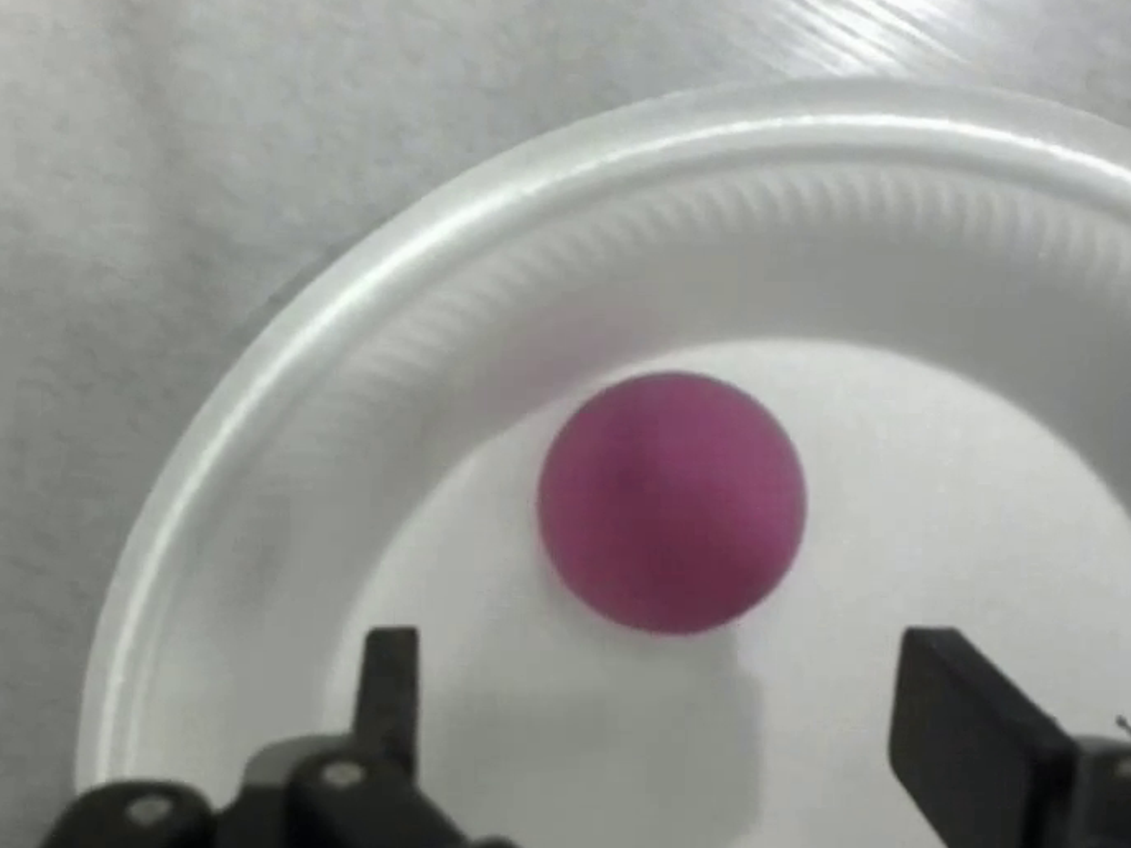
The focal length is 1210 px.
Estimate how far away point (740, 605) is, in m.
0.202
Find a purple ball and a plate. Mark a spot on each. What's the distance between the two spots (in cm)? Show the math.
Purple ball: at (674, 503), depth ≈ 19.1 cm
Plate: at (851, 125), depth ≈ 16.9 cm
Gap in the image plane ≈ 5.6 cm
Depth gap = 19.1 - 16.9 = 2.2 cm
Total distance = √(gap in the image plane² + depth gap²) = √(5.6² + 2.2²) = 6.0 cm
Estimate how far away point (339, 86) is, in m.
0.190
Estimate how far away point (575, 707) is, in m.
0.214
